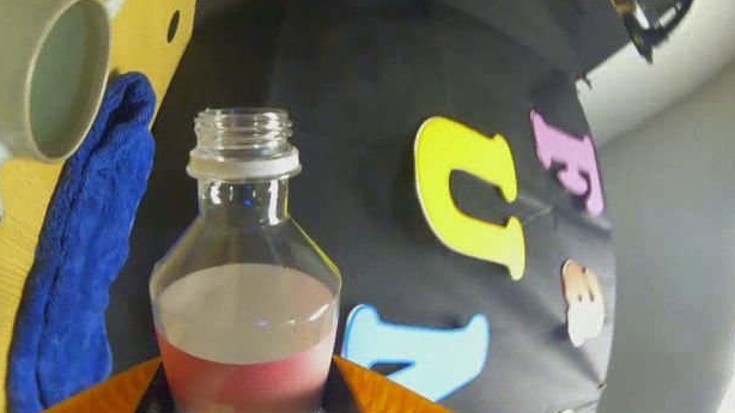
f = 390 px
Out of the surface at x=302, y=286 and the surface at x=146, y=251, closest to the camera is the surface at x=302, y=286.
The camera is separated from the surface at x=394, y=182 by 68.3 centimetres.
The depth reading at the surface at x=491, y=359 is 62.8 centimetres.
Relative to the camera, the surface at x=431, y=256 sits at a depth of 65.2 centimetres.
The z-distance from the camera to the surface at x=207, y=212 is 10.0 centimetres.
